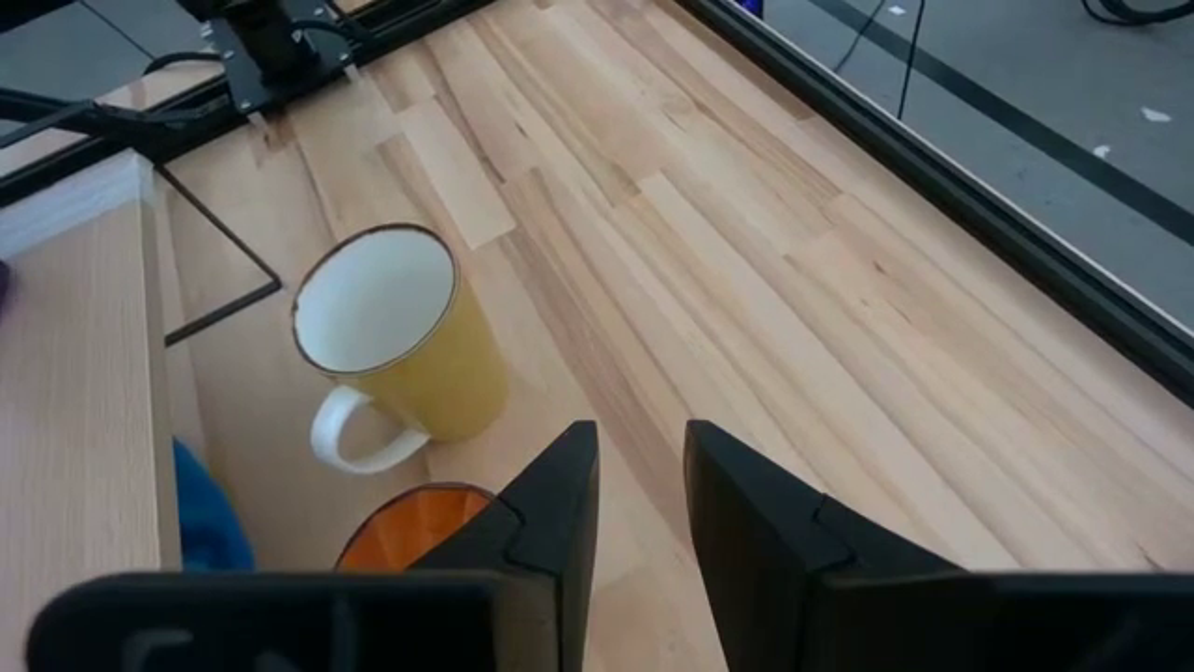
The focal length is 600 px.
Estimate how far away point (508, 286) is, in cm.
45.3
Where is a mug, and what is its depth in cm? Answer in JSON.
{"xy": [392, 327], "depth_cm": 31.8}
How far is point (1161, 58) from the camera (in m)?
1.553
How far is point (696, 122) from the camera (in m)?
0.510
